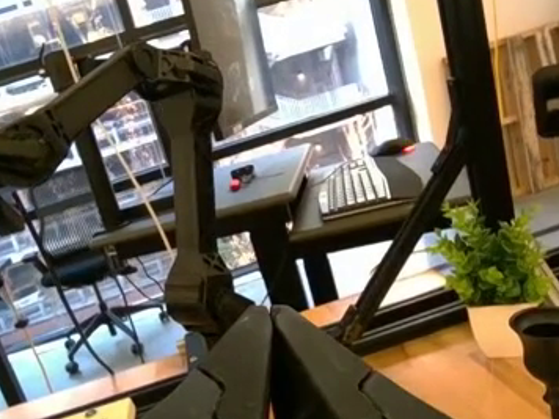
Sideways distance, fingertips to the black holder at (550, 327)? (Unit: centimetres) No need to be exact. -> 15 centimeters to the right
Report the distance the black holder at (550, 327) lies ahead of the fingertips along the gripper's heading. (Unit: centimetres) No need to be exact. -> ~12 centimeters
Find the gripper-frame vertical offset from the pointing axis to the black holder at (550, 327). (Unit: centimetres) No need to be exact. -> 7 centimeters down
